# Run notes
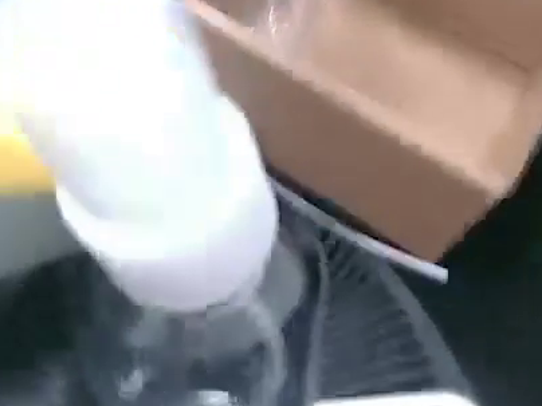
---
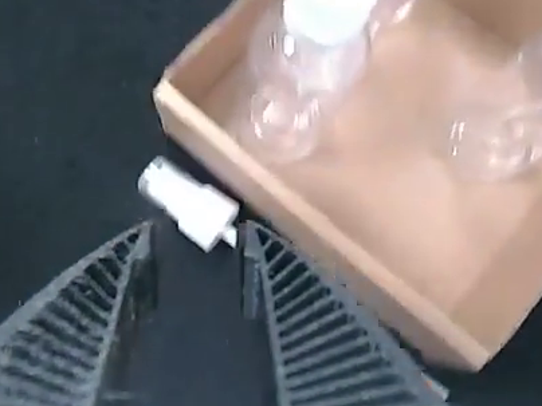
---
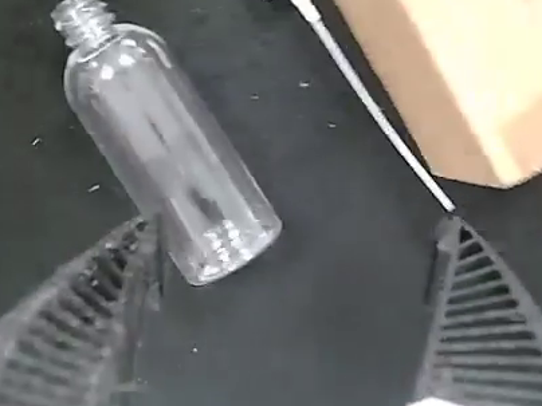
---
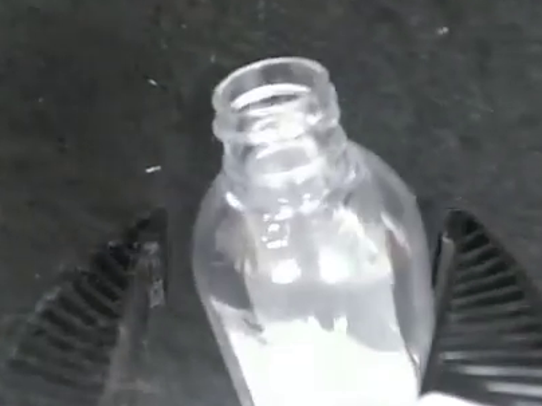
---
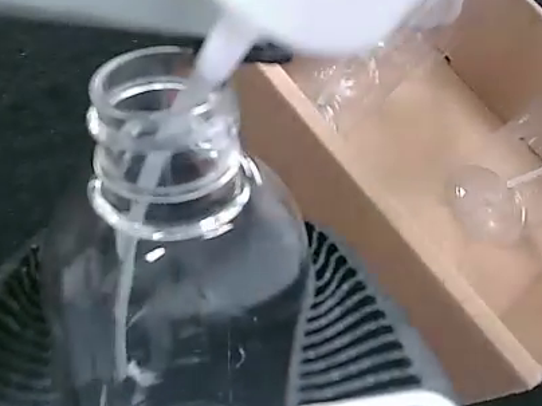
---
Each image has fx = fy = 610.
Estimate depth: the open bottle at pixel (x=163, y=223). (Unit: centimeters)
Close to 9.6 cm.
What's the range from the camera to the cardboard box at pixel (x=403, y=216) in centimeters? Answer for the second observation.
Estimated at 27.6 cm.
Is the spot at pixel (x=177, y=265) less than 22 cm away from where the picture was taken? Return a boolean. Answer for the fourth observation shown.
True
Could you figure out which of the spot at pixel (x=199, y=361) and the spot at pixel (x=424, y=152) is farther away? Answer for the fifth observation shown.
Looks like the spot at pixel (x=424, y=152).
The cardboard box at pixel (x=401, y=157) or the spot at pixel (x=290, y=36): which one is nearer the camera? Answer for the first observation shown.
It's the cardboard box at pixel (x=401, y=157).
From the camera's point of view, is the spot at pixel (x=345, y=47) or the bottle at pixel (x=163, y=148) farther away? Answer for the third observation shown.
The spot at pixel (x=345, y=47) lies farther out.
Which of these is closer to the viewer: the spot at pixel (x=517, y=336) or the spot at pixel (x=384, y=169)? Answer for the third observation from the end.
Pretty sure it's the spot at pixel (x=517, y=336).
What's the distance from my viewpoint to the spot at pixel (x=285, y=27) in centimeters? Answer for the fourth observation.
About 10.8 cm.
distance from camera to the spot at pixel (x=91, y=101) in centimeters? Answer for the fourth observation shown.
It's roughly 11.7 cm from the lens.
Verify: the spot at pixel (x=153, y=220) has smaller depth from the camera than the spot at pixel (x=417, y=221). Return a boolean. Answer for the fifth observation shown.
True
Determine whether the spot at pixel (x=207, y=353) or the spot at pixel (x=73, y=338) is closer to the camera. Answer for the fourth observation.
The spot at pixel (x=73, y=338) is nearer the lens.
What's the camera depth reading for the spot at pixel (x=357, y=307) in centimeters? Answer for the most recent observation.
Close to 10.2 cm.
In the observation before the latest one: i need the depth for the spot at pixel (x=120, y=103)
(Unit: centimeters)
Roughly 11.7 cm.
